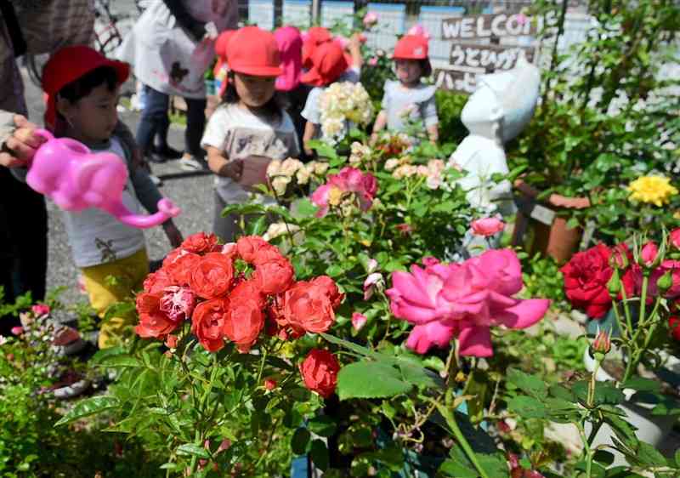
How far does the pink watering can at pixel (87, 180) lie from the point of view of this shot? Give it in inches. I'd estimate 53.9 in.
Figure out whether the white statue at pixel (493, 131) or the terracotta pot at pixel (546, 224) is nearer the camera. The white statue, I think.
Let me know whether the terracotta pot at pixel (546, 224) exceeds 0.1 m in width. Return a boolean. true
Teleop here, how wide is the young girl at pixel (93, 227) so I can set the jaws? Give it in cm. Around 24.0 cm, I'd say.
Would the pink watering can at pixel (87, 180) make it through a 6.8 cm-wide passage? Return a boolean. false
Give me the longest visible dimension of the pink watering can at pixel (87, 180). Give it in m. It's 0.323 m long.
